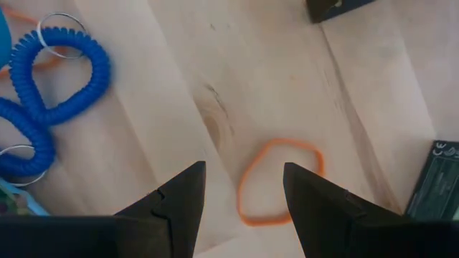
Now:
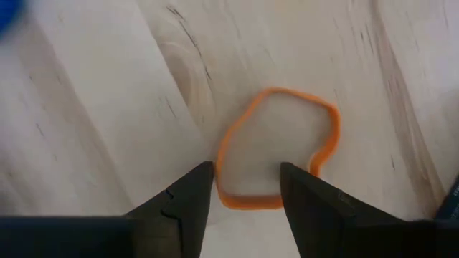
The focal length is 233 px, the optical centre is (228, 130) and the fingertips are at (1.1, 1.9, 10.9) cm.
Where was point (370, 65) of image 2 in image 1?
[342, 123]
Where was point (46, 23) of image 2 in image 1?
[123, 95]
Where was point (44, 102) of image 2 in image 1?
[115, 148]
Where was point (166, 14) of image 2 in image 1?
[204, 90]
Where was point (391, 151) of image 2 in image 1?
[360, 181]
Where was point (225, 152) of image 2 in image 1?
[244, 185]
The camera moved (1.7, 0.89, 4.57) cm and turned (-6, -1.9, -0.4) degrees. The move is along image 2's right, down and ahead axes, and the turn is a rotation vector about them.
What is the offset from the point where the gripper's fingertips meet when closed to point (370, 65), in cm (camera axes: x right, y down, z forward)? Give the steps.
In image 1: (342, 123)
Lens distortion: small
Without the rotation = (342, 123) rotated by (6, 1.9, 0.4) degrees = (353, 99)
Disparity in y = 99 - 65 = 34 px
Pixels from centre = 99 - 130 = -31 px
Depth = (focal length * move down - pixels from centre * move ahead) / disparity = (233 * 0.89 - (-31) * 4.57) / 34 = (207.37 - (-141.67)) / 34 = 349.04 / 34 = 10.3 cm
Right of the camera = (x - centre x) * depth / focal length = (370 - 228) * 10.3 / 233 = 6.3 cm
Down from the camera = (y - centre y) * depth / focal length = (65 - 130) * 10.3 / 233 = -2.9 cm
From the fingertips = (right, down, depth) - fingertips = (6.3, -2.9, 10.3) - (1.1, 1.9, 10.9) = (5.2, -4.8, -0.6) cm
Between the fingers? no
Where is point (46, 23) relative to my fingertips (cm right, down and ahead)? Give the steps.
In image 1: (123, 95)
Lens distortion: small
Without the rotation = (123, 95) rotated by (6, 1.9, 0.4) degrees = (130, 70)
Disparity in x = 130 - 46 = 84 px
Pixels from centre = 130 - 228 = -98 px
Depth = (focal length * move right - pixels from centre * move ahead) / disparity = (233 * 1.7 - (-98) * 4.57) / 84 = (396.1 - (-447.86)) / 84 = 843.96 / 84 = 10.0 cm
Right of the camera = (x - centre x) * depth / focal length = (46 - 228) * 10.0 / 233 = -7.8 cm
Down from the camera = (y - centre y) * depth / focal length = (23 - 130) * 10.0 / 233 = -4.6 cm
From the fingertips = (right, down, depth) - fingertips = (-7.8, -4.6, 10.0) - (1.1, 1.9, 10.9) = (-8.9, -6.5, -0.9) cm
Between the fingers? no
